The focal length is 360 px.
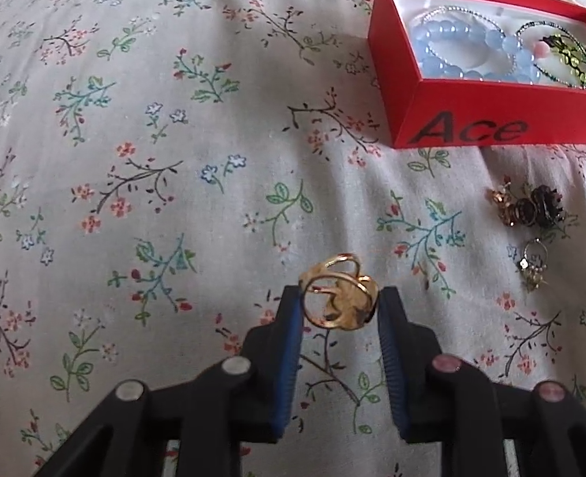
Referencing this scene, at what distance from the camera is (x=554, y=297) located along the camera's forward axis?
0.502 feet

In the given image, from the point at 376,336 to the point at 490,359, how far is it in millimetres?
59

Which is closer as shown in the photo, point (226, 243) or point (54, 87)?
point (226, 243)

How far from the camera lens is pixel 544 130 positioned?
0.539 ft

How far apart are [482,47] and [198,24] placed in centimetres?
18.3

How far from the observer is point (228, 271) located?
156mm

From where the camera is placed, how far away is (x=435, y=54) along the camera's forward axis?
0.161 metres

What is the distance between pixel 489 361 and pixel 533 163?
0.119 m

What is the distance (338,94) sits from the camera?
0.189 meters

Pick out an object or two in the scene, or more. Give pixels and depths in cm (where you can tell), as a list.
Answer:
- small charm (531, 262): 16.1 cm
- gold ring (336, 293)
- red box (504, 114): 15.0 cm
- blue bead bracelet (459, 47)

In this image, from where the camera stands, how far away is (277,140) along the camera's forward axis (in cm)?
17.7

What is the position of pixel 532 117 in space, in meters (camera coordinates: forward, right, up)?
(0.151, 0.128, 0.064)

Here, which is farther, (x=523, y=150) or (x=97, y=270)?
(x=523, y=150)

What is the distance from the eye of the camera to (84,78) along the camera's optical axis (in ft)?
0.614

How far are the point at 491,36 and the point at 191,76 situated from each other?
0.595 ft

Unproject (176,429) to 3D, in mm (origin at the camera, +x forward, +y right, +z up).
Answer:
(70, -28, -44)

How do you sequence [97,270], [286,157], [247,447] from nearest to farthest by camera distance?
[247,447] → [97,270] → [286,157]

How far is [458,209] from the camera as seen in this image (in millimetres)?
169
